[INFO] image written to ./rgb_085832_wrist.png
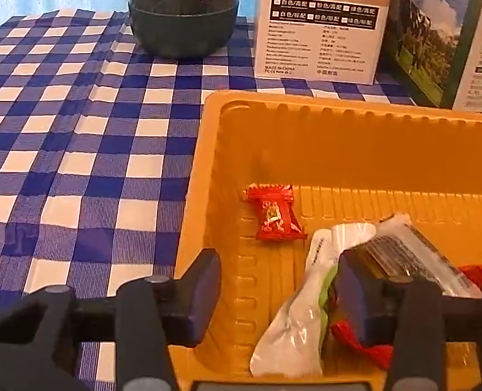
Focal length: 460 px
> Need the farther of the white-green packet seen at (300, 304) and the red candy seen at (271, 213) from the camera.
The red candy
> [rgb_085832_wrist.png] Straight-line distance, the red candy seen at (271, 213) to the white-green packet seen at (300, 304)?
0.074 m
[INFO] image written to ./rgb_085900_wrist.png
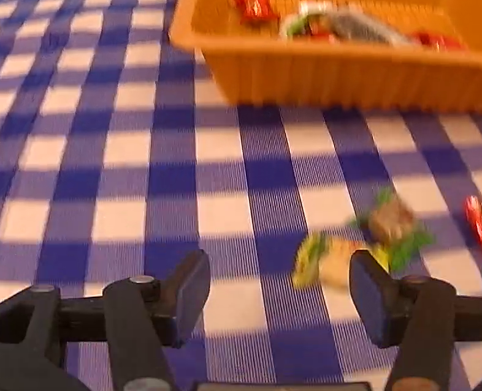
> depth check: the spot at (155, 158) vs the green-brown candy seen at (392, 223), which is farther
The spot at (155, 158)
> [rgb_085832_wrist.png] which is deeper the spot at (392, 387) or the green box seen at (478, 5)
The green box seen at (478, 5)
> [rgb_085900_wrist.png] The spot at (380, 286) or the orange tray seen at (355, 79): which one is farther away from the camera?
The orange tray seen at (355, 79)
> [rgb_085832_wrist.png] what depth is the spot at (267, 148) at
0.327 m
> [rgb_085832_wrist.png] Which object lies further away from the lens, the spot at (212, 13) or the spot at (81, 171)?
The spot at (212, 13)
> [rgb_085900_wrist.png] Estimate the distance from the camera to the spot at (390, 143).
0.279 m
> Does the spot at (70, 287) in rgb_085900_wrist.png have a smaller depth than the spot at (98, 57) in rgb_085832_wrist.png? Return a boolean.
True
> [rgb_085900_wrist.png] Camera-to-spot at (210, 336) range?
0.196 m
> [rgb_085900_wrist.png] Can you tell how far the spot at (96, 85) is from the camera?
0.317 m
